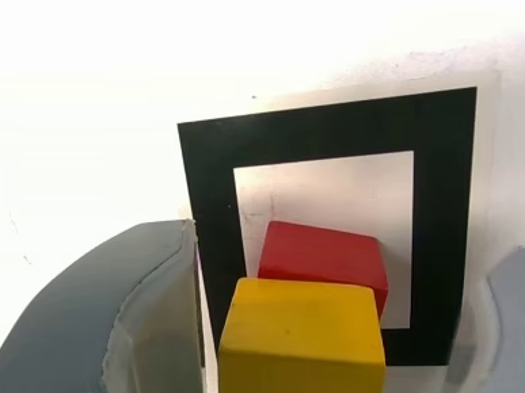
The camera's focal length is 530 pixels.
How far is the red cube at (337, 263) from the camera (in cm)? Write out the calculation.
Actual size ~ 4.2 cm
Opposite edges: (264, 241), (387, 279)
Apparent size = sqrt((387 - 264)**2 + (279 - 241)**2) = 129 px
Distance = focal length * actual size / apparent size = 530 * 4.2 / 129 = 17.3 cm
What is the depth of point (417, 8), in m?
0.157
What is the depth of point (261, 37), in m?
0.170
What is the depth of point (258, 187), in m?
0.193
